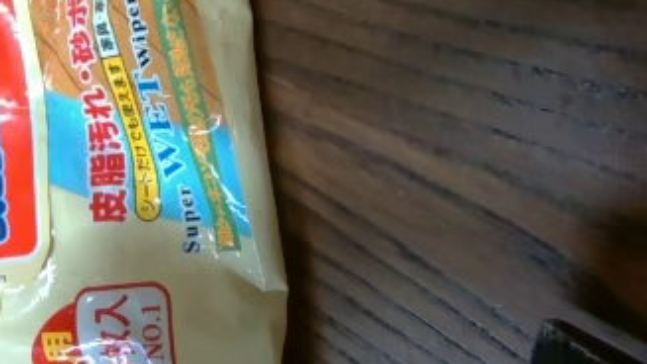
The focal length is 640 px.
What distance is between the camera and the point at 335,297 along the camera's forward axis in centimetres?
14.2

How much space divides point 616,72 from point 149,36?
8.2 cm

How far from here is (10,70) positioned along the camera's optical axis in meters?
0.13

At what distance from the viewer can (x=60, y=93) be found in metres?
0.13

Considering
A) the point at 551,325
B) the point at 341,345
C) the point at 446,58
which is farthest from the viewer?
the point at 341,345

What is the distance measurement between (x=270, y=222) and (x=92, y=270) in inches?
1.51

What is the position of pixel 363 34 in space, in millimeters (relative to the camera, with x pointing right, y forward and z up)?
(8, 128, 29)

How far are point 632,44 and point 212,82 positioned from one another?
0.238 ft

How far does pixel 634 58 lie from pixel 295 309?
0.08 meters

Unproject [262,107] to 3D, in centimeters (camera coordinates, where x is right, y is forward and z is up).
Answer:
(-1.4, 14.1, 1.6)

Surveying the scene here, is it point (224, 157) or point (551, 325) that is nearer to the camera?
point (551, 325)

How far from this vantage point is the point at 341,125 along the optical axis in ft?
0.44

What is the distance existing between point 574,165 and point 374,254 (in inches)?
1.61

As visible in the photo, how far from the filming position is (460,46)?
0.397ft

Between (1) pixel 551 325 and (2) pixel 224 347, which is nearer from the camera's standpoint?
(1) pixel 551 325

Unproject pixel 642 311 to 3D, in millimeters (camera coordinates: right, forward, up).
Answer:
(51, 117, -21)

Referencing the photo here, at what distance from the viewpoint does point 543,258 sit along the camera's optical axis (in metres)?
0.12

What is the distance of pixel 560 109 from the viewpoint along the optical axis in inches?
4.59

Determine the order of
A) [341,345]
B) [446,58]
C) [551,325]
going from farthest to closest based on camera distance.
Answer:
1. [341,345]
2. [446,58]
3. [551,325]

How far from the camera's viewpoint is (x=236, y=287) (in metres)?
0.13

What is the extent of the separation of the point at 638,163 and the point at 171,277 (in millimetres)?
86

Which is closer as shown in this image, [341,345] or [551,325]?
[551,325]

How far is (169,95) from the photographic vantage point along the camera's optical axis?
0.407 ft
